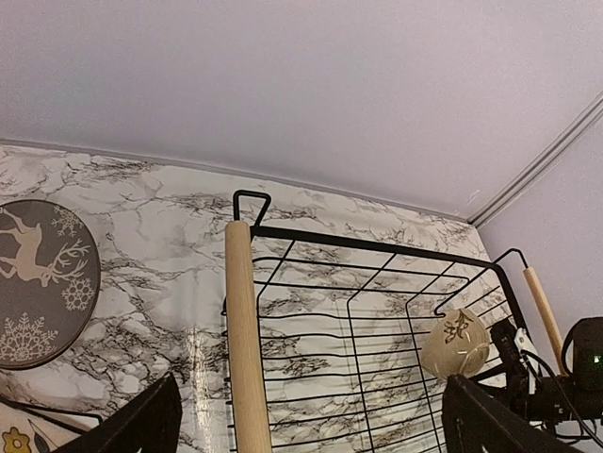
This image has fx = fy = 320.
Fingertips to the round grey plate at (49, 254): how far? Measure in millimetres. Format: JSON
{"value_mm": 373}
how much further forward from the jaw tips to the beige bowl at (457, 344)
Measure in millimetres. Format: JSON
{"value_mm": 227}
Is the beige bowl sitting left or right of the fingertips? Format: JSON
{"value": "right"}
